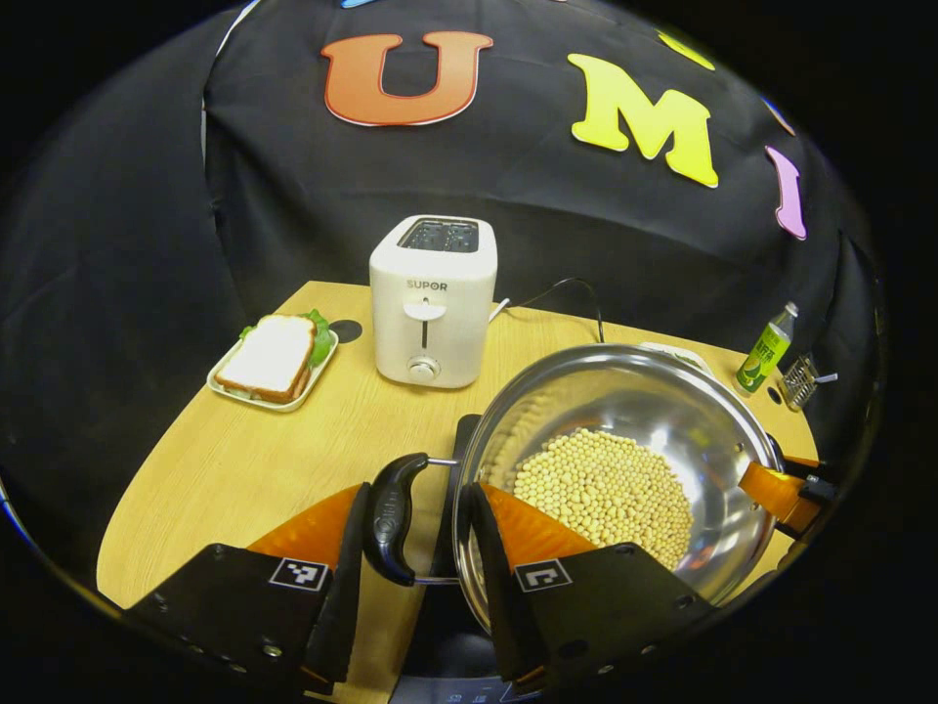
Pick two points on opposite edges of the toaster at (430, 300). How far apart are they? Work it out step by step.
Real size ≈ 11.1 cm
Opposite edges: (371, 296), (492, 306)
Size in pixels = √((492 - 371)² + (306 - 296)²) = 121 px
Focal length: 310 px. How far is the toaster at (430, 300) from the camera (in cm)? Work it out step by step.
Distance from the camera = focal length · real size / size in pixels = 310 · 11.1 / 121 = 28.4 cm
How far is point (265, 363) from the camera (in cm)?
30.7
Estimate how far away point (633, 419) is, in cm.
21.9
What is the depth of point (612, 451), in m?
0.211
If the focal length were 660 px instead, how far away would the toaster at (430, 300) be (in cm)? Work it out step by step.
Distance from the camera = focal length · real size / size in pixels = 660 · 11.1 / 121 = 60.5 cm
